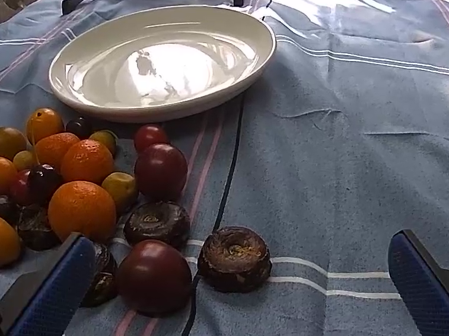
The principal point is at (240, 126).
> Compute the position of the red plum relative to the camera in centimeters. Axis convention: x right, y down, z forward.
-2.1, 3.5, 8.2
